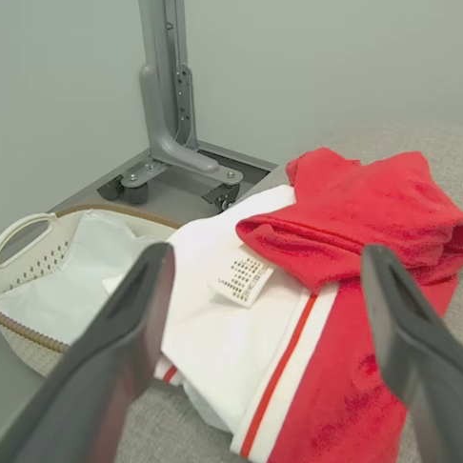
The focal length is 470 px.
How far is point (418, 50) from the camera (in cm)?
69.4
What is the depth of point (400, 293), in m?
0.091
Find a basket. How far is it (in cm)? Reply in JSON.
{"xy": [35, 260], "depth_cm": 66.2}
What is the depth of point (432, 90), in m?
0.714
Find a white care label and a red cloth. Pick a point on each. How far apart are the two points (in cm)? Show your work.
White care label: at (242, 270), depth ≈ 22.2 cm
Red cloth: at (378, 203), depth ≈ 23.3 cm
Difference in the image plane ≈ 7.5 cm
Depth difference = 23.3 - 22.2 = 1.1 cm
Straight-line distance = √(difference in the image plane² + depth difference²) = √(7.5² + 1.1²) = 7.6 cm
